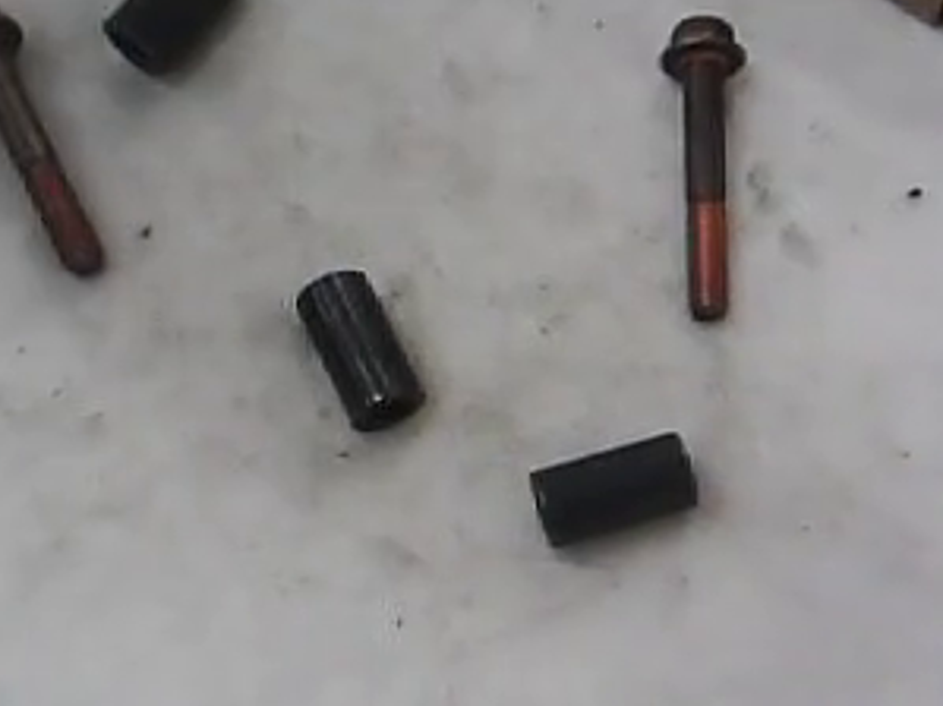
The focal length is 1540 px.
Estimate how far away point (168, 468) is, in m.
0.352
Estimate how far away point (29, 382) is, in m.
0.359
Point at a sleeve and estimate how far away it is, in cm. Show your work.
Location: (613, 486)
Edge pixels: (537, 513), (691, 468)
Apparent span = √((691 - 537)² + (513 - 468)²) = 160 px
Real span ≈ 3.5 cm
Depth = focal length · real span / apparent span = 1540 · 3.5 / 160 = 33.7 cm
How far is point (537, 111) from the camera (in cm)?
38.1
